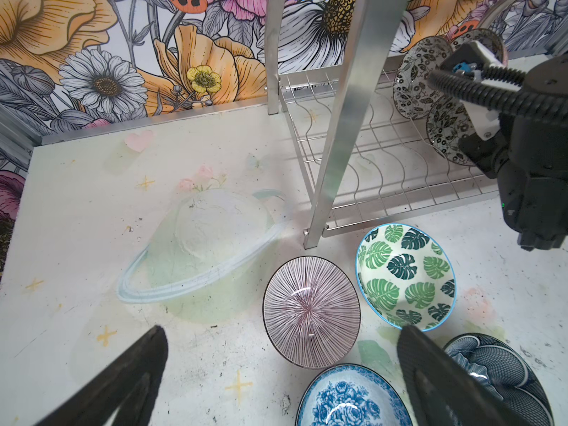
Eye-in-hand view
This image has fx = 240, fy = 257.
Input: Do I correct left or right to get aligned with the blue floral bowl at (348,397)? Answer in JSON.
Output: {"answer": "right"}
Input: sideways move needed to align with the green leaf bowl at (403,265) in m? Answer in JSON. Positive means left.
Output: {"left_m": -0.175}
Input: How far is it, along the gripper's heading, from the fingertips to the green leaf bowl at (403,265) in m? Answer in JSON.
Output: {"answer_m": 0.208}
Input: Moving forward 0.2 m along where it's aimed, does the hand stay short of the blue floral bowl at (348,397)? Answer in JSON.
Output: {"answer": false}
